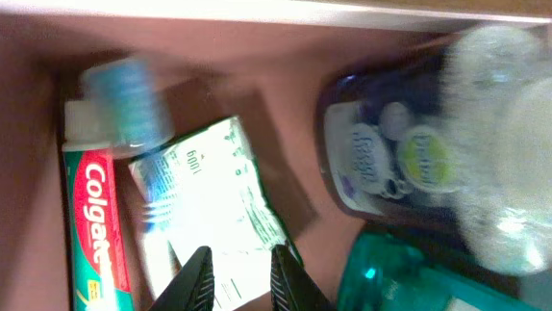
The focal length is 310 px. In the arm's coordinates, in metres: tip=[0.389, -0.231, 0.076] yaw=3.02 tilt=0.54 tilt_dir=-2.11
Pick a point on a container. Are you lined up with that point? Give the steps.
Container: pixel (25, 31)
Spot straight below the gripper: (216, 227)
Gap right in the picture: about -0.067 m
Gap up in the picture: about 0.069 m
Picture right, in the arm's axes = (cos(yaw), sin(yaw)) = (cos(3.02), sin(3.02)) = (-0.993, 0.121)
Picture up, in the arm's axes = (-sin(yaw), cos(yaw)) = (-0.121, -0.993)
Move = gap right * picture right + gap up * picture up = -0.067 * (-0.993, 0.121) + 0.069 * (-0.121, -0.993) = (0.058, -0.077) m
Goal = tip + move = (0.389, -0.231) + (0.058, -0.077) = (0.447, -0.308) m
Distance to move = sqrt(0.058^2 + (-0.077)^2) = 0.096 m
Lined up (within 0.02 m)? 0.096 >= 0.02, so no
